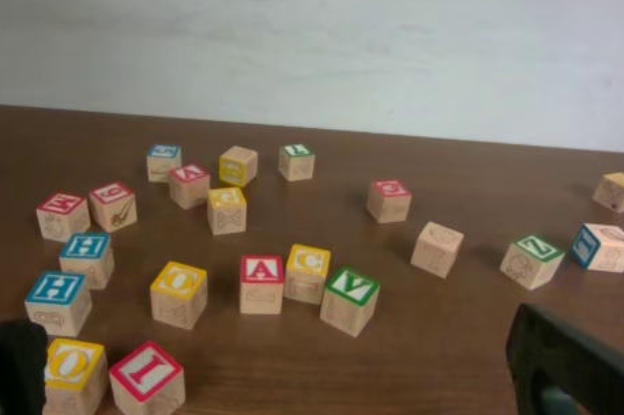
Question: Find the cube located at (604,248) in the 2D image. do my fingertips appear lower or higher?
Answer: Lower.

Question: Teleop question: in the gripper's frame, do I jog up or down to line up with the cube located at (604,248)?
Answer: Down.

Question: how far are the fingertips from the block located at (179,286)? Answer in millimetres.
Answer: Approx. 216 mm.

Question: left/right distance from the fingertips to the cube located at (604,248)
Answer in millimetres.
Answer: Right: 291 mm.

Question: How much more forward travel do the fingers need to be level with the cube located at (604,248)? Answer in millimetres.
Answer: Approx. 242 mm.

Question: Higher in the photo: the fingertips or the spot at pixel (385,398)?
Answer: The fingertips.

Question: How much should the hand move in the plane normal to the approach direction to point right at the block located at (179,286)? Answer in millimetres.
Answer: Left: 57 mm / down: 123 mm.

